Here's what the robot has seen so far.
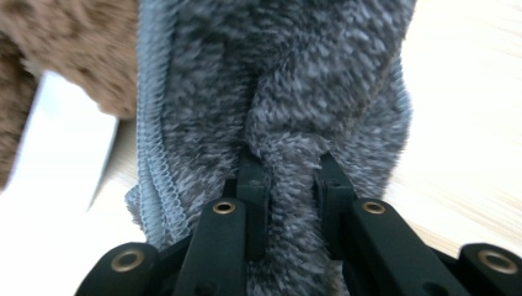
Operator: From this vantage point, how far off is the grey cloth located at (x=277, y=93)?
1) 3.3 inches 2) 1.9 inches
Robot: 1
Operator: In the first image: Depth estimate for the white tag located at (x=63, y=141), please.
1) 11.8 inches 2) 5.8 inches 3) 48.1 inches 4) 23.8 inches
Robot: 2
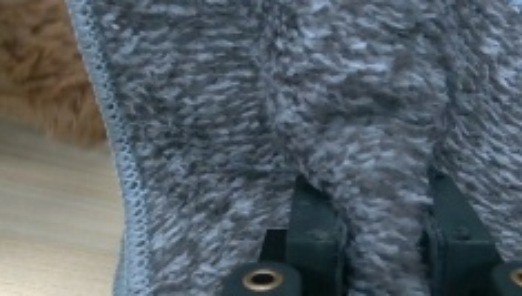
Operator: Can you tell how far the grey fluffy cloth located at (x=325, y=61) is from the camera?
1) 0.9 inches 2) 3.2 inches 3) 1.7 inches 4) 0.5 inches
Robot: 2
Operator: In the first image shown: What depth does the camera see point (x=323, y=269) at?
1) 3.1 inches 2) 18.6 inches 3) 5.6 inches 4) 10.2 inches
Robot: 1
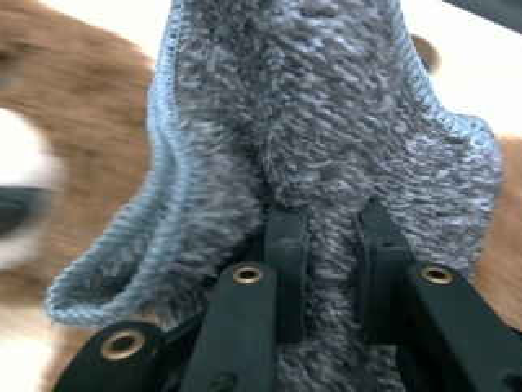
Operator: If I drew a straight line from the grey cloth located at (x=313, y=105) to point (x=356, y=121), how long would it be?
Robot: 0.5 inches
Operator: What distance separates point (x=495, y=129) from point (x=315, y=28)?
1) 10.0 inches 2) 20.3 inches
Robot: 1
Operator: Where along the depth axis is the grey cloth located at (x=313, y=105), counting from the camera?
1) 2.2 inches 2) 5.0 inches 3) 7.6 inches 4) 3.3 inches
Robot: 4
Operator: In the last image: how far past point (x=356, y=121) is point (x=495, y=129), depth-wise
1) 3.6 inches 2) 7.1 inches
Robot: 2
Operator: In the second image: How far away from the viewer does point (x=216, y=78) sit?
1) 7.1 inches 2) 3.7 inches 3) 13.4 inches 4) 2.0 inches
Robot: 2
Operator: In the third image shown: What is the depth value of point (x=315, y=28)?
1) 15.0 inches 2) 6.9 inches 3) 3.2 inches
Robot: 3
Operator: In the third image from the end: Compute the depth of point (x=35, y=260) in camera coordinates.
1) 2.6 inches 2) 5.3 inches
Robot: 2
